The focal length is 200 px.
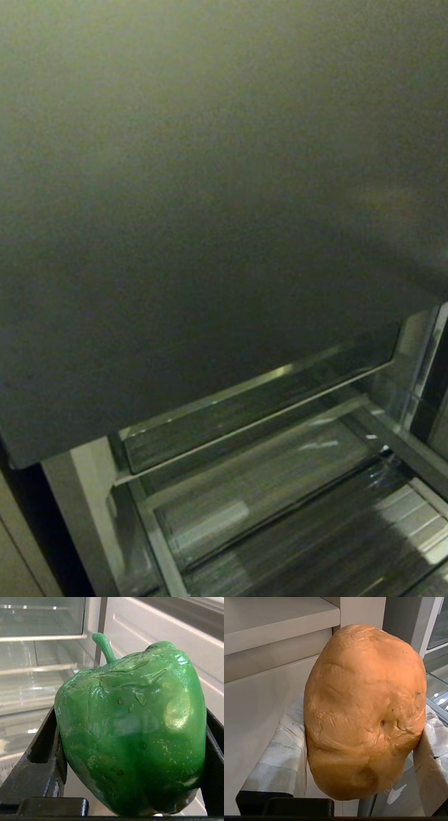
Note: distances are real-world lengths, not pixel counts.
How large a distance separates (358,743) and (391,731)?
1.9cm

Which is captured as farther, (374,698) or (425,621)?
(425,621)

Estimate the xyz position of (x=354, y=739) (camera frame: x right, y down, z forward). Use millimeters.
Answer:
(9, 15, 100)

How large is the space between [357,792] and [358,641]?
0.269 ft

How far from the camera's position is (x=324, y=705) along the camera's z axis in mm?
101

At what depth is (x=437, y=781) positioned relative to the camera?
88mm

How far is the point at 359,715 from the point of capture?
96mm

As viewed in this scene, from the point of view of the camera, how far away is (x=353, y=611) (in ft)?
0.799

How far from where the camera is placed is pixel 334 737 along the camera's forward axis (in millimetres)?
101

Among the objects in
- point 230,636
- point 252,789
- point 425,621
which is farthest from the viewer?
point 425,621

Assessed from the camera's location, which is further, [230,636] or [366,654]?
[230,636]

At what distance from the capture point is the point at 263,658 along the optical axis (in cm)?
22.6

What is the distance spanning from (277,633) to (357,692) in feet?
0.494

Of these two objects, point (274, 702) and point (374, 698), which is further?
point (274, 702)

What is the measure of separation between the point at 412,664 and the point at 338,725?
0.048 metres

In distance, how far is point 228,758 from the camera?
0.264 metres

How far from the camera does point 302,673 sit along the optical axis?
25.6 centimetres

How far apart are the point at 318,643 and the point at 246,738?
15.3cm

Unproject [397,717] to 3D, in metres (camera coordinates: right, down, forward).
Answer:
(0.031, 0.004, 0.101)

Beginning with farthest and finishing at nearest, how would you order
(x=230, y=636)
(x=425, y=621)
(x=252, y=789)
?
1. (x=425, y=621)
2. (x=230, y=636)
3. (x=252, y=789)

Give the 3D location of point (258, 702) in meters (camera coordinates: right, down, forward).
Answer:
(-0.093, -0.007, 0.245)

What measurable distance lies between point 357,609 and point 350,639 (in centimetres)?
17.3

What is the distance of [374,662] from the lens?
0.095m
